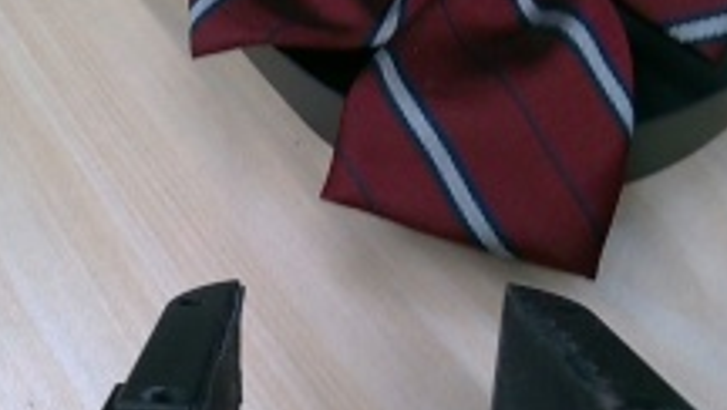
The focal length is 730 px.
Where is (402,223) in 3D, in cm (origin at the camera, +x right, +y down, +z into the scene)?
(0.8, 0.5, 16.8)

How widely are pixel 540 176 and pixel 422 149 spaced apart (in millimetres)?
26

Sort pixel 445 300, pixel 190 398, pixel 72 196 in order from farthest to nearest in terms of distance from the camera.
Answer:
1. pixel 72 196
2. pixel 445 300
3. pixel 190 398

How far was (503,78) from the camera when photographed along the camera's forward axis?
0.168 meters

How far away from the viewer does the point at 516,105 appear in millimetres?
164

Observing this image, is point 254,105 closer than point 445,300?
No

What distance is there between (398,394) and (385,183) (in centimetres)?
5.0

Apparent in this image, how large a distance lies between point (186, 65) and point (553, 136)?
0.115 metres

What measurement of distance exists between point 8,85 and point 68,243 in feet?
0.206

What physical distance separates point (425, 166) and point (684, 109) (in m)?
0.056

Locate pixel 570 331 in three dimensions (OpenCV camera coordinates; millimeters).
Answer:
(24, 15, 86)

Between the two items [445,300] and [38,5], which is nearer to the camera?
[445,300]

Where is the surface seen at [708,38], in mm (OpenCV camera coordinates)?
(71, -34, 163)

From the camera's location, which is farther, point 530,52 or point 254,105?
point 254,105

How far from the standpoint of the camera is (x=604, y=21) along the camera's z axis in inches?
6.55

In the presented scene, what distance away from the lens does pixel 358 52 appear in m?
0.188

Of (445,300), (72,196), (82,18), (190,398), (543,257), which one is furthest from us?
(82,18)

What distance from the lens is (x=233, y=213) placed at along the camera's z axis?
19.8 centimetres

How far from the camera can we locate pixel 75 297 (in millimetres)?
191

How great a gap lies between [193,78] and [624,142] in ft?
0.403

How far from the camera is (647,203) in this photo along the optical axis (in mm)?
189

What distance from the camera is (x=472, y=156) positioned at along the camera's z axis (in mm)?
163

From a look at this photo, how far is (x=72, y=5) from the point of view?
0.237m
